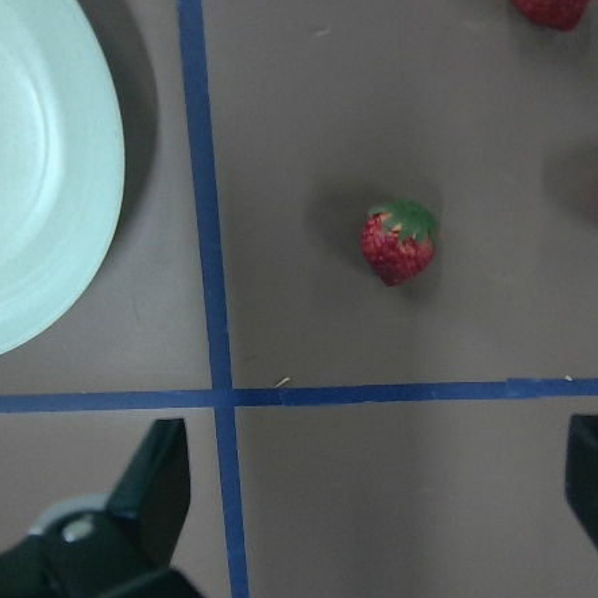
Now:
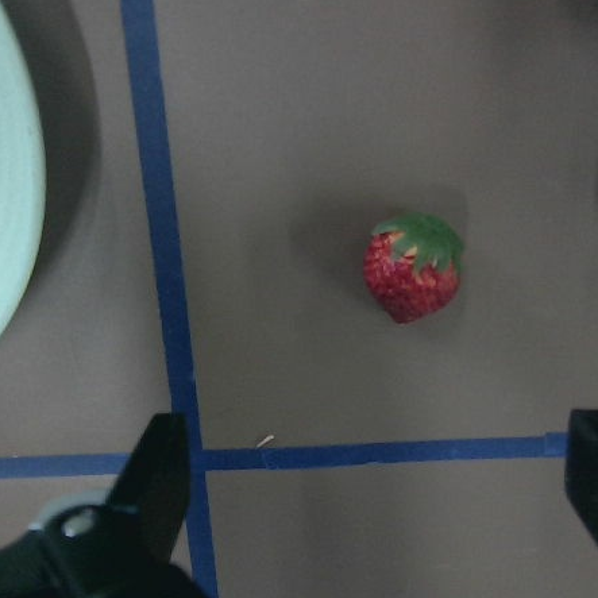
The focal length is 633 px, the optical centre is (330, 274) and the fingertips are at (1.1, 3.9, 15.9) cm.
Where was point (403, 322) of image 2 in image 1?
[391, 284]
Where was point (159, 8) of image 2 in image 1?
[209, 42]
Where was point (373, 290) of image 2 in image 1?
[368, 258]
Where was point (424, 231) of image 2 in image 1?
[407, 211]
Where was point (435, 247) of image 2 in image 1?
[415, 224]
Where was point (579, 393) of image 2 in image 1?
[535, 346]
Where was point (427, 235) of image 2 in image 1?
[409, 215]
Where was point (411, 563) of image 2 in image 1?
[399, 488]
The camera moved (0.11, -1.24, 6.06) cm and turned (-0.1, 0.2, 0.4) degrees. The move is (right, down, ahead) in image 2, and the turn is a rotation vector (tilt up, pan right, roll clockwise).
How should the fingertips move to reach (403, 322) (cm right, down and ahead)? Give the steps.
Match in image 1: (391, 284)
Lens distortion: small
With the camera's turn undone = (391, 284) rotated by (0.1, -0.2, -0.4) degrees = (389, 282)
Disparity in y = 282 - 322 = -40 px
Pixels from centre = 282 - 274 = 8 px
Depth = (focal length × move down - pixels from centre × move ahead) / disparity = (633 × (-1.24) - 8 × 6.06) / (-40) = (-784.92 - 48.48) / (-40) = -833.4 / (-40) = 20.8 cm
Right of the camera = (x - centre x) × depth / focal length = (403 - 330) × 20.8 / 633 = 2.4 cm
Down from the camera = (y - centre y) × depth / focal length = (322 - 274) × 20.8 / 633 = 1.6 cm
From the fingertips = (right, down, depth) - fingertips = (2.4, 1.6, 20.8) - (1.1, 3.9, 15.9) = (1.3, -2.3, 4.9) cm
Would closing now pinch that exact spot? no
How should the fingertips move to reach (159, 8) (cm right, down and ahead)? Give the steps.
Match in image 1: (209, 42)
Lens distortion: small
With the camera's turn undone = (209, 42) rotated by (0.1, -0.2, -0.4) degrees = (205, 41)
Disparity in x = 205 - 159 = 46 px
Pixels from centre = 205 - 330 = -125 px
Depth = (focal length × move right - pixels from centre × move ahead) / disparity = (633 × 0.11 - (-125) × 6.06) / 46 = (69.63 - (-757.5)) / 46 = 827.13 / 46 = 18.0 cm
Right of the camera = (x - centre x) × depth / focal length = (159 - 330) × 18.0 / 633 = -4.9 cm
Down from the camera = (y - centre y) × depth / focal length = (8 - 274) × 18.0 / 633 = -7.6 cm
From the fingertips = (right, down, depth) - fingertips = (-4.9, -7.6, 18.0) - (1.1, 3.9, 15.9) = (-6.0, -11.5, 2.1) cm
Would closing now pinch that exact spot? no
